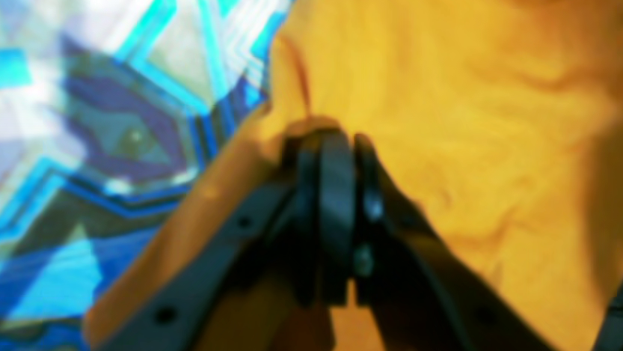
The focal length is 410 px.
The surface at <342, 74> and the surface at <320, 202>: distance?
a. 26 millimeters
b. 39 millimeters
c. 12 millimeters
d. 17 millimeters
b. 39 millimeters
What distance is the surface at <232, 129> from the camera at?
a. 226 millimeters
b. 51 millimeters
c. 107 millimeters
c. 107 millimeters
Tell me how far into the scene the surface at <143, 194> sits, measured from the camera.
a. 215 millimeters
b. 435 millimeters
c. 106 millimeters
d. 53 millimeters
c. 106 millimeters
How far is the surface at <1, 215> located from the surface at <232, 129>?
a. 26 millimeters
b. 55 millimeters
c. 12 millimeters
b. 55 millimeters
Of the surface at <320, 202> and the surface at <384, 34>, which lies nearer to the camera?
a. the surface at <384, 34>
b. the surface at <320, 202>
b. the surface at <320, 202>
In this picture, how far from the camera is the surface at <26, 107>?
a. 288 millimeters
b. 509 millimeters
c. 92 millimeters
d. 163 millimeters
c. 92 millimeters
camera to the surface at <1, 215> distance pls
a. 162 millimeters
b. 96 millimeters
b. 96 millimeters
I'm wondering how far the surface at <143, 194> is from the surface at <384, 34>.
a. 108 millimeters
b. 77 millimeters
c. 153 millimeters
b. 77 millimeters
